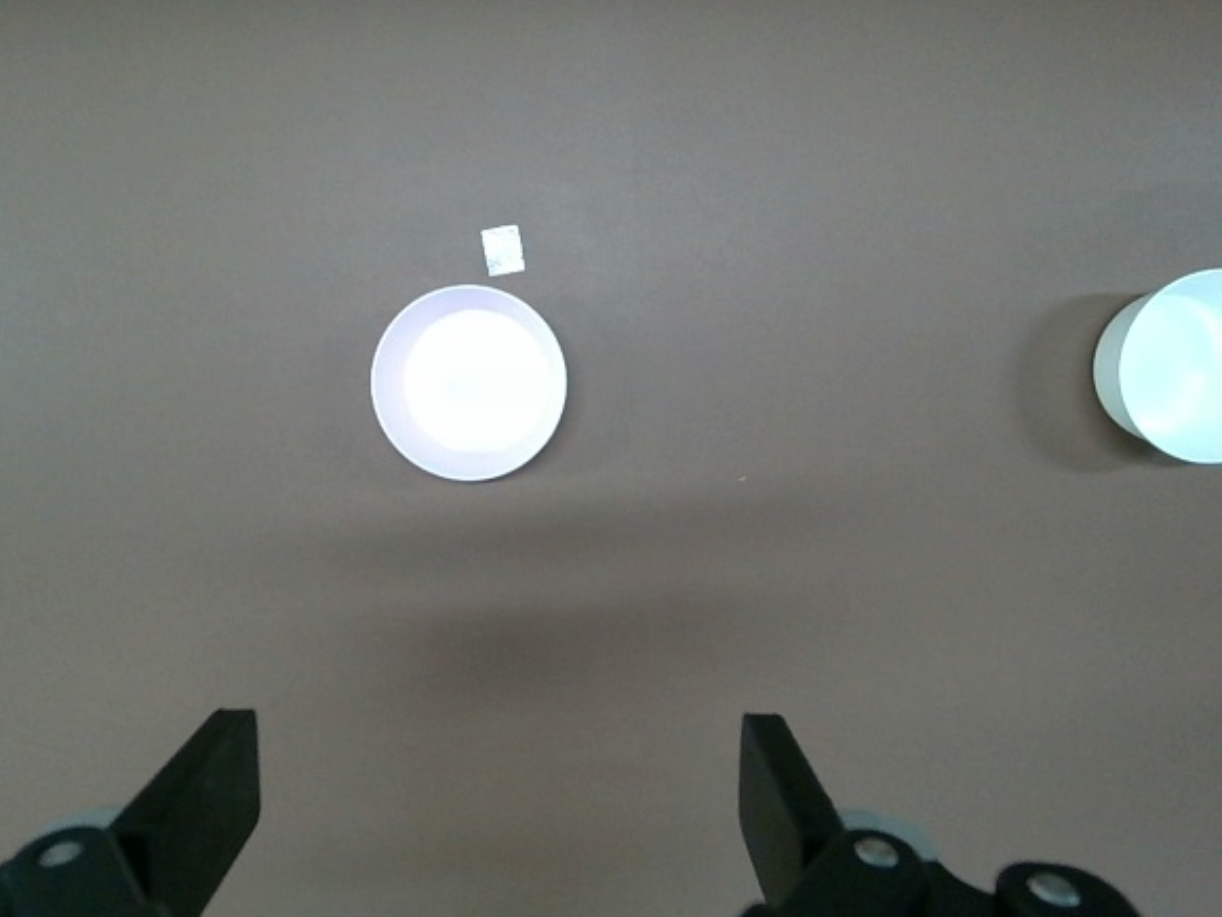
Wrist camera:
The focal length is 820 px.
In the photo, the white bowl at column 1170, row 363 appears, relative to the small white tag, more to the right.
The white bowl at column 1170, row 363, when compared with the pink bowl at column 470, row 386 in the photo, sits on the right.
